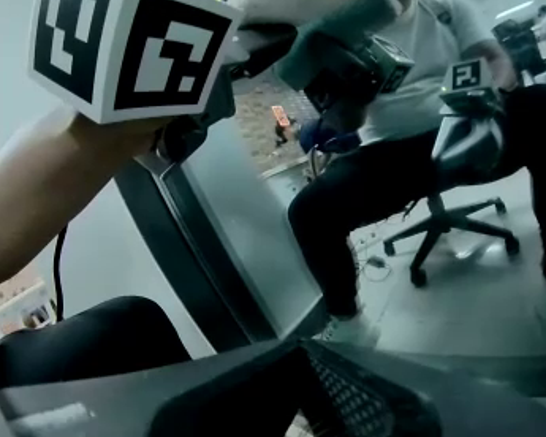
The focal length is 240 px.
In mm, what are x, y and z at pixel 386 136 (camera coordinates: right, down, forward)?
(311, -228, 592)

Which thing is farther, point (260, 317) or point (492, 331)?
point (260, 317)

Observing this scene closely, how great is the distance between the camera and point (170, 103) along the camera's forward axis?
111mm

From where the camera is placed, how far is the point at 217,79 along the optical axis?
0.134 m

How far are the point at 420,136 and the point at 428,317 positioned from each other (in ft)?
1.762

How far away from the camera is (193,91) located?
0.117m

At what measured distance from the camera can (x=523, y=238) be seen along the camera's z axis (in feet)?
2.012

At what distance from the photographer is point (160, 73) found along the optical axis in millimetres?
96

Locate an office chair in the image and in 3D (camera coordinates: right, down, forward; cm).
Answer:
(440, 217), at (65.6, -0.3, 80.0)

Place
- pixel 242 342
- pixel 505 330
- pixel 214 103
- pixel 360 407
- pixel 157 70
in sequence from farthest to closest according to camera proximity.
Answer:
1. pixel 242 342
2. pixel 505 330
3. pixel 214 103
4. pixel 157 70
5. pixel 360 407

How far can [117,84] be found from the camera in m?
0.085

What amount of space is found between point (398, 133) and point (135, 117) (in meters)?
0.645

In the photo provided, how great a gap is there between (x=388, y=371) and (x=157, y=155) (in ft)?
0.669

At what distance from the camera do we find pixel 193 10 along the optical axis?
8.2 centimetres

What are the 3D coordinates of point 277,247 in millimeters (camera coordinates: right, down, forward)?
(15, 100, 804)

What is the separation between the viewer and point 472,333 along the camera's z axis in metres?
0.469

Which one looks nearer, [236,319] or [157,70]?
[157,70]

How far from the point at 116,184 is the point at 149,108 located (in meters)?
0.613
